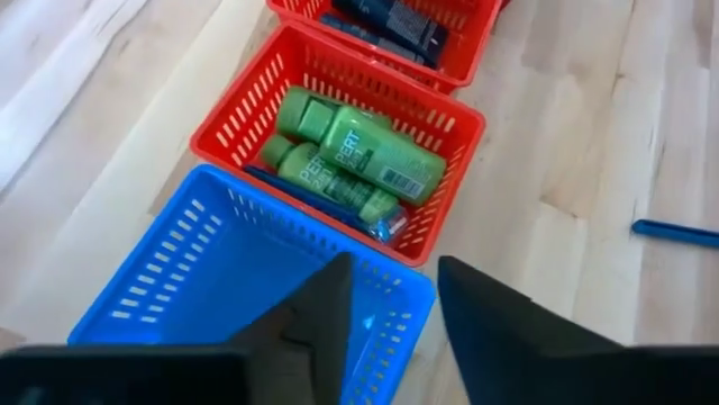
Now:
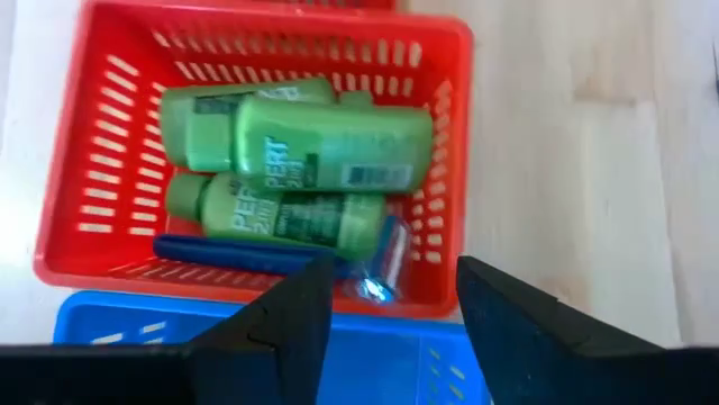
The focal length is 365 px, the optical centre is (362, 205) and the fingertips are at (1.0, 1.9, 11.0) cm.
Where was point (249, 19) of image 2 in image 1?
[365, 67]
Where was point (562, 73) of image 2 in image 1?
[537, 179]
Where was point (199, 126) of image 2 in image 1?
[315, 108]
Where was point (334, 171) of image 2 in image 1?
[377, 167]
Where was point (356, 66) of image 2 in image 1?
[412, 119]
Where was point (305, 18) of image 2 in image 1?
[396, 78]
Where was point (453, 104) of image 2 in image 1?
[460, 159]
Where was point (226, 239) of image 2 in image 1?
[292, 182]
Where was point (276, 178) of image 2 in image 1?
[343, 155]
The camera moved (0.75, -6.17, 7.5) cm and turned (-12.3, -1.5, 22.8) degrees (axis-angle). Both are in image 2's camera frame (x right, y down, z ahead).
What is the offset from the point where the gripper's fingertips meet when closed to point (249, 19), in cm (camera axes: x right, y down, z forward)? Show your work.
In image 1: (365, 67)
Lens distortion: small
Without the rotation = (365, 67) rotated by (12.3, 1.5, -22.8) degrees = (299, -20)
Disparity in x = 299 − 249 = 50 px
Pixels from centre = 299 − 362 = -63 px
Depth = (focal length × move right − pixels from centre × move ahead) ÷ disparity = (365 × 0.75 − (-63) × 7.5) ÷ 50 = (273.75 − (-472.5)) ÷ 50 = 746.25 ÷ 50 = 14.9 cm
Right of the camera = (x − centre x) × depth ÷ focal length = (249 − 362) × 14.9 ÷ 365 = -4.6 cm
Down from the camera = (y − centre y) × depth ÷ focal length = (19 − 205) × 14.9 ÷ 365 = -7.6 cm
From the fingertips = (right, down, depth) − fingertips = (-4.6, -7.6, 14.9) − (1.0, 1.9, 11.0) = (-5.6, -9.5, 3.9) cm
Is that point where the fingertips would close? no
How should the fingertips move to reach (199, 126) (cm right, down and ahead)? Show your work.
In image 1: (315, 108)
Lens distortion: small
Without the rotation = (315, 108) rotated by (12.3, 1.5, -22.8) degrees = (269, 47)
Disparity in y = 47 − 126 = -79 px
Pixels from centre = 47 − 205 = -158 px
Depth = (focal length × move down − pixels from centre × move ahead) ÷ disparity = (365 × (-6.17) − (-158) × 7.5) ÷ (-79) = (-2252.05 − (-1185)) ÷ (-79) = -1067.05 ÷ (-79) = 13.5 cm
Right of the camera = (x − centre x) × depth ÷ focal length = (199 − 362) × 13.5 ÷ 365 = -6.0 cm
Down from the camera = (y − centre y) × depth ÷ focal length = (126 − 205) × 13.5 ÷ 365 = -2.9 cm
From the fingertips = (right, down, depth) − fingertips = (-6.0, -2.9, 13.5) − (1.0, 1.9, 11.0) = (-7.0, -4.8, 2.5) cm
Is that point where the fingertips would close? no
